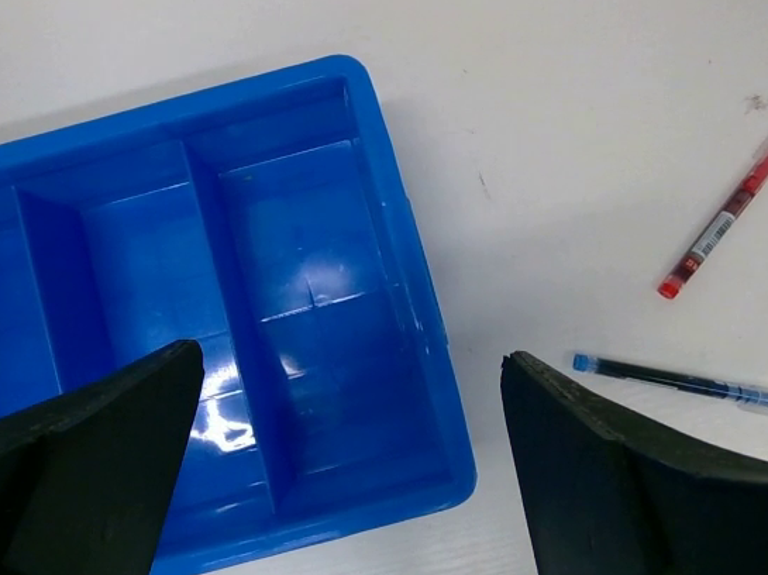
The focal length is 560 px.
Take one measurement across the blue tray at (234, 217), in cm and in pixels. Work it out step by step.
Real size ≈ 19.8 cm
Opposite edges: (110, 117), (229, 563)
Size in pixels = sqrt((229 - 110)^2 + (563 - 117)^2) = 462 px
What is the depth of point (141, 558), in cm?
11.4
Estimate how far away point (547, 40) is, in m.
0.325
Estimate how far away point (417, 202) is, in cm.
32.0
